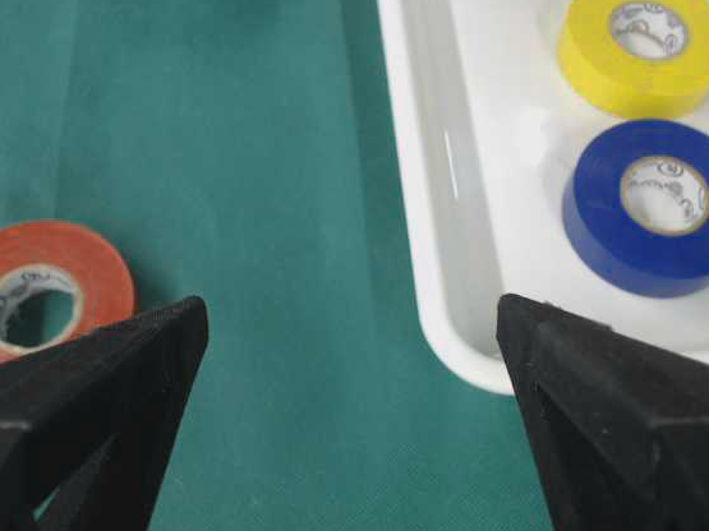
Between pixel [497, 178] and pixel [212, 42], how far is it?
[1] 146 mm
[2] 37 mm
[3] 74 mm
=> [1] 146 mm
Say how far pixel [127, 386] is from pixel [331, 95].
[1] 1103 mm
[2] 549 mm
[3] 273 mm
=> [3] 273 mm
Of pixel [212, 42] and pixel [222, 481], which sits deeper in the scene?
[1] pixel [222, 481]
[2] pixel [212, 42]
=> [2] pixel [212, 42]
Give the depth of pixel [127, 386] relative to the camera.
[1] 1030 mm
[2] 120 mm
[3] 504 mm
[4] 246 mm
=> [2] 120 mm
